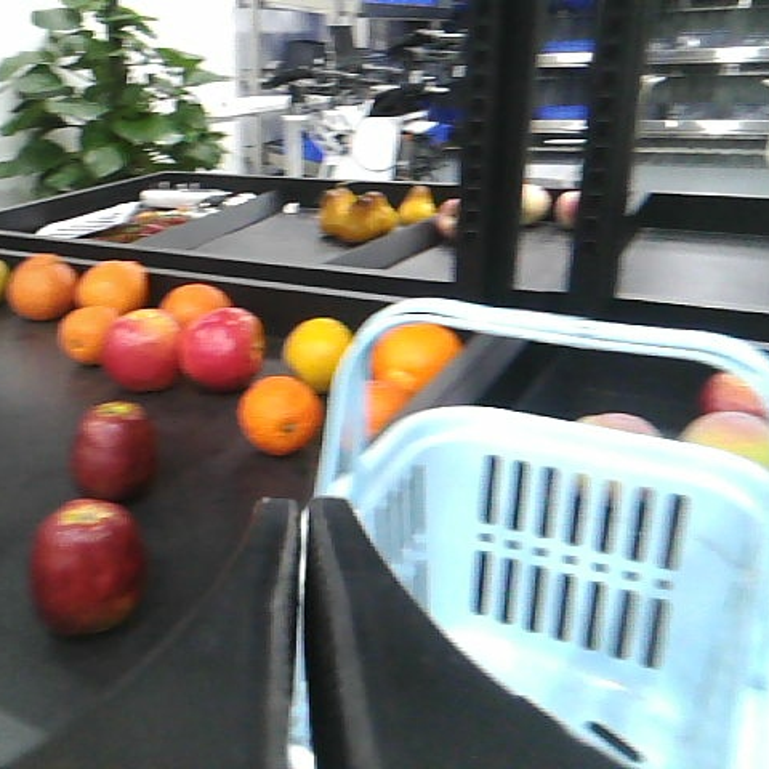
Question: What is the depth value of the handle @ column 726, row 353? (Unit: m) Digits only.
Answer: 0.287

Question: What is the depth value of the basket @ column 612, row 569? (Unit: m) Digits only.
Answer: 0.445

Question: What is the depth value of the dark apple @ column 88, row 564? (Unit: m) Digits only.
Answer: 0.486

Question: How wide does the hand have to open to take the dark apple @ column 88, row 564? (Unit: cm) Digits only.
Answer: 6.9

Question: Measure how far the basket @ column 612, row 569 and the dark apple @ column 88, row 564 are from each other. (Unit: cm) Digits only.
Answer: 30.6

